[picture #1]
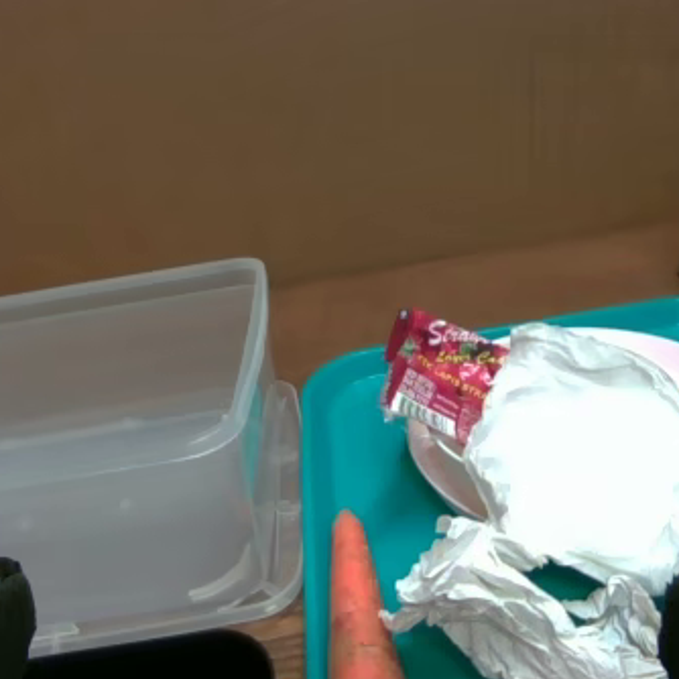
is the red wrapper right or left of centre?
right
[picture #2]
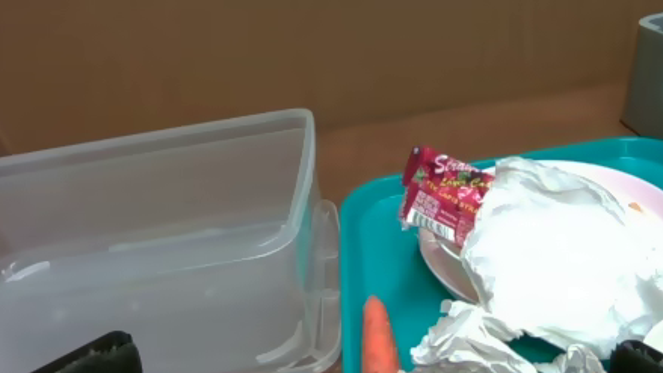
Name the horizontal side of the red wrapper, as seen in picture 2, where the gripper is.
left
